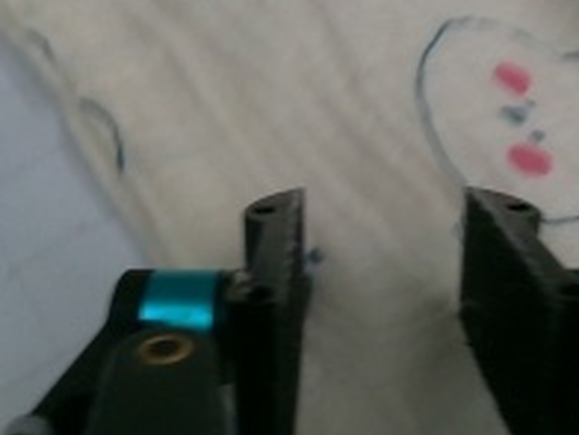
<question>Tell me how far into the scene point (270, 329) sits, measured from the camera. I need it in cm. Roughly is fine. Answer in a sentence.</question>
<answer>From the viewpoint of this photo, point (270, 329) is 7 centimetres away.</answer>
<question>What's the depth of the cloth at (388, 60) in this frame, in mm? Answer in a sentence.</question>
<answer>Relative to the camera, the cloth at (388, 60) sits at a depth of 142 millimetres.</answer>
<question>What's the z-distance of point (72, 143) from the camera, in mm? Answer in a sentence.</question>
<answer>The range from the camera to point (72, 143) is 132 millimetres.</answer>
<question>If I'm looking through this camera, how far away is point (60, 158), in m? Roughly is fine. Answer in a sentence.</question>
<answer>The range from the camera to point (60, 158) is 0.13 metres.</answer>
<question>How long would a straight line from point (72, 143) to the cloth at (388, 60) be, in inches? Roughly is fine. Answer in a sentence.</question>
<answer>Measured in 3D, the distance from point (72, 143) to the cloth at (388, 60) is 3 inches.</answer>
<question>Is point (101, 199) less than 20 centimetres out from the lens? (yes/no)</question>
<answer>yes</answer>
